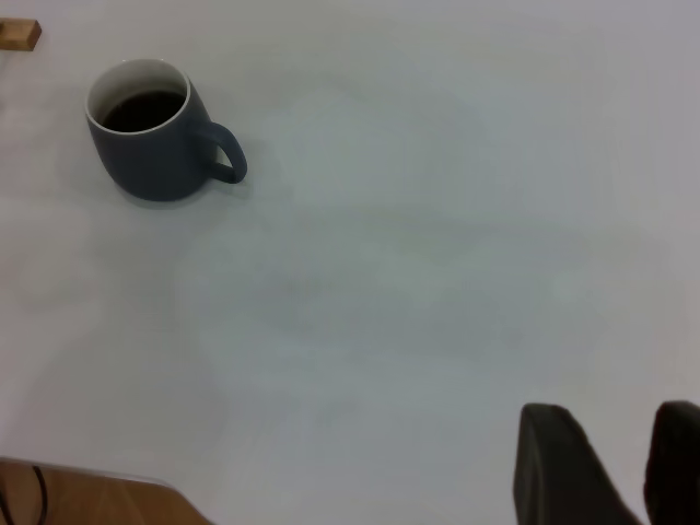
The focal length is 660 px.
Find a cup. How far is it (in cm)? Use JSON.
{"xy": [164, 161], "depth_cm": 53.8}
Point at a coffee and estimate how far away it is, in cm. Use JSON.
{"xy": [142, 112], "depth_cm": 56.7}
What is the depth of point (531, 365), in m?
0.511
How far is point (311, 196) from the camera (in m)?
0.589
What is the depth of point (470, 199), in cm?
58.9
